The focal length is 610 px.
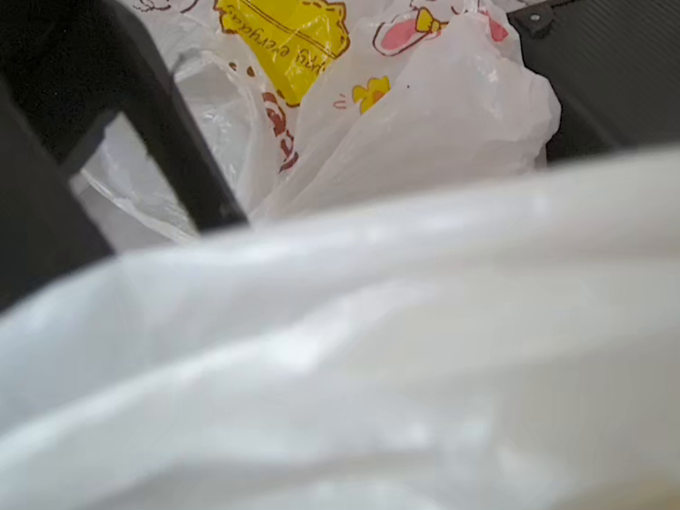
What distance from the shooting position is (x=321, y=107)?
0.32 meters

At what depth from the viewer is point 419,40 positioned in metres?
0.32

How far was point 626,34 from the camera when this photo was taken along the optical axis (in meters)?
0.34

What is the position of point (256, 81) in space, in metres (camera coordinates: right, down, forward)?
(-0.042, -0.088, 0.337)

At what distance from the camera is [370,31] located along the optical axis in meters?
0.34

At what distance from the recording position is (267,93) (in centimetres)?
33.4

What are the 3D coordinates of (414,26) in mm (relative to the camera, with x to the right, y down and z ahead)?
(42, -117, 326)

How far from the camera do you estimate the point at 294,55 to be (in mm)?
339

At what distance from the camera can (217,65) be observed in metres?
0.34

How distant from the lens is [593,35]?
0.35 m

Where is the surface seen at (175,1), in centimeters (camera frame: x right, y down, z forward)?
(-8.8, -13.3, 35.5)

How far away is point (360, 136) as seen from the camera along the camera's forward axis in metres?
0.28
